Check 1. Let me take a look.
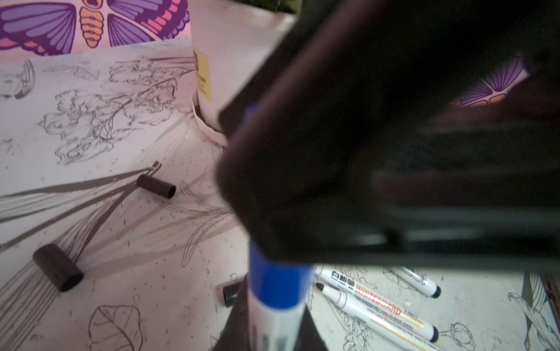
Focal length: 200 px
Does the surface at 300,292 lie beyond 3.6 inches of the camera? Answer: No.
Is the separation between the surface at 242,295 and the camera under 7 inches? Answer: Yes.
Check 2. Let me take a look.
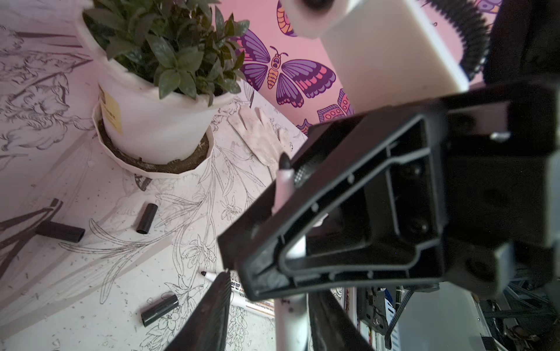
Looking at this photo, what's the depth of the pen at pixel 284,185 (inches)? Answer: 3 inches.
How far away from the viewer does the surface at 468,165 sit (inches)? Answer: It's about 3 inches away.
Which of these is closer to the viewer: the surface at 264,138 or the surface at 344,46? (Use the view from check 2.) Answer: The surface at 344,46, by the look of it.
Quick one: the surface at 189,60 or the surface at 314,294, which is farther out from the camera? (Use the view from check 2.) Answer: The surface at 189,60.
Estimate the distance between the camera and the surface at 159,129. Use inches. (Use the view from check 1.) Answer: 10 inches from the camera.
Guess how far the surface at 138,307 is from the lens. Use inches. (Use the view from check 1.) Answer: About 6 inches from the camera.
